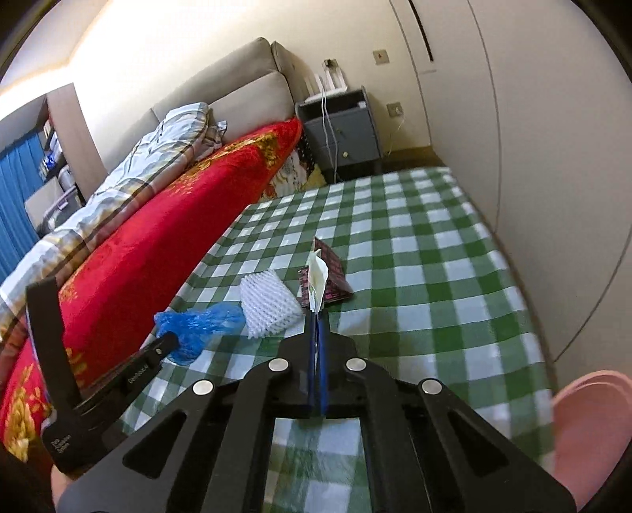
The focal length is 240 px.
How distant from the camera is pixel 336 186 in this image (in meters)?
0.521

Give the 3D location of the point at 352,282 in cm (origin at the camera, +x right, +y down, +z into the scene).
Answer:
(4.3, 2.7, 28.3)

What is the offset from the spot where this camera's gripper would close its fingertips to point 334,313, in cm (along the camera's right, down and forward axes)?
(1.9, 2.2, 12.7)

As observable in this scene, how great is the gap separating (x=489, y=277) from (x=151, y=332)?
0.457m

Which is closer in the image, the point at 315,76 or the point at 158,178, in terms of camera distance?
the point at 158,178

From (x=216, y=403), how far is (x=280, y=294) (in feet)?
0.683

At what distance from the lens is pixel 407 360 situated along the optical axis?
0.187m

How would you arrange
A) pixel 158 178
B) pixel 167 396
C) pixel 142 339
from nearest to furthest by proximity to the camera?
pixel 167 396 → pixel 142 339 → pixel 158 178

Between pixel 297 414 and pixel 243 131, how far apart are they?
126.0 cm

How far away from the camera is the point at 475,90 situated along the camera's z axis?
43.9cm

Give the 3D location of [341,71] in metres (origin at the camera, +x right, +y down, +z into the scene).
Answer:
(0.149, -1.068, 1.067)

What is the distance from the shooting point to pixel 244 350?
253 mm

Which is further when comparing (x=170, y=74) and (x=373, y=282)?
(x=170, y=74)

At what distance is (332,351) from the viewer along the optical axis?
90 millimetres

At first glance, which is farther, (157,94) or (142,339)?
(157,94)

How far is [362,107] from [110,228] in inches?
42.71

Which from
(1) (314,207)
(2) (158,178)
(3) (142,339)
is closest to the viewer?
(3) (142,339)

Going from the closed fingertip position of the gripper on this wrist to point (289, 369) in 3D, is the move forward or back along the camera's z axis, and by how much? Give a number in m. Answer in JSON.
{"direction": "back", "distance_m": 0.052}

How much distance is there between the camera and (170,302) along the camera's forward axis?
13.68 inches

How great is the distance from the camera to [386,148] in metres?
1.325

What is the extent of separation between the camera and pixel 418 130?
1212mm

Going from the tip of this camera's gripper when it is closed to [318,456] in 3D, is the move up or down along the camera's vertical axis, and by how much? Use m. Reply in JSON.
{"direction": "down", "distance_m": 0.117}

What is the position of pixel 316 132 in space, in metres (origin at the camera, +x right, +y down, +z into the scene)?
(0.007, -0.593, 1.024)

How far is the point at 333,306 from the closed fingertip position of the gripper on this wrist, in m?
0.138

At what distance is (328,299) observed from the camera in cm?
26.6

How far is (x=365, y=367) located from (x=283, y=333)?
19.3 centimetres

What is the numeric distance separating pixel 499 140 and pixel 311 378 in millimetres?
676
